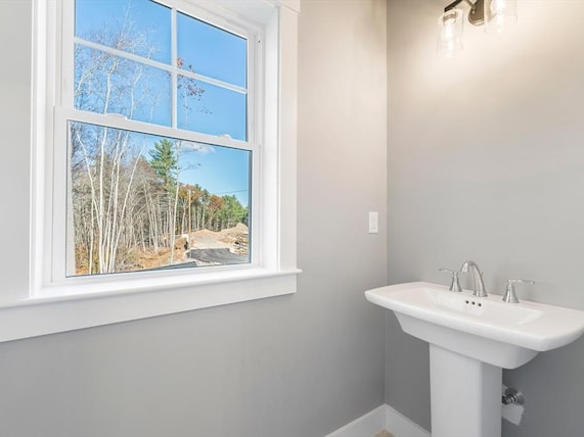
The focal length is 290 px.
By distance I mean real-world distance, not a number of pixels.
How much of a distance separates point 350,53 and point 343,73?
0.13 m

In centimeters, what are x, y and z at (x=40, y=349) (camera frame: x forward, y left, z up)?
(79, 71, -37)

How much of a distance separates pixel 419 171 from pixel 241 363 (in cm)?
127

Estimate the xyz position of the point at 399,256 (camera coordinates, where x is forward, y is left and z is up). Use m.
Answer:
(1.65, -0.60, -0.21)

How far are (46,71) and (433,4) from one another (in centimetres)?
170

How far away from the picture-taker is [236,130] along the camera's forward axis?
52.1 inches

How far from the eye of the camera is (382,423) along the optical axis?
166 centimetres

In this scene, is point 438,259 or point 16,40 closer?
point 16,40

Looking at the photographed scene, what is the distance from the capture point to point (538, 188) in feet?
3.82

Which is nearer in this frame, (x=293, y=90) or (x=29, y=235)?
(x=29, y=235)

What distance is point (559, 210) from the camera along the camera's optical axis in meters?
1.11

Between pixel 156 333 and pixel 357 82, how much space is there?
1504 millimetres

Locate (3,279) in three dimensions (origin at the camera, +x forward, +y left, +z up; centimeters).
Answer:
(74, 77, -16)

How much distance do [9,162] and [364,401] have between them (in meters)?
1.84

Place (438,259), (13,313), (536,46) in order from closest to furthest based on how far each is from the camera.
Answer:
(13,313) → (536,46) → (438,259)

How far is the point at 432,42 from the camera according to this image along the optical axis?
1498 millimetres

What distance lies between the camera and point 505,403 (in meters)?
1.23

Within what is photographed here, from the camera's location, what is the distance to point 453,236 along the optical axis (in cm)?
142

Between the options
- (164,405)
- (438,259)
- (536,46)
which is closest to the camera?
(164,405)

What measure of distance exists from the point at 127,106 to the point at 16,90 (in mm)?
333

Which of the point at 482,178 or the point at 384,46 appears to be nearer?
the point at 482,178

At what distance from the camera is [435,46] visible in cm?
149

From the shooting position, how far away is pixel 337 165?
1.49 meters
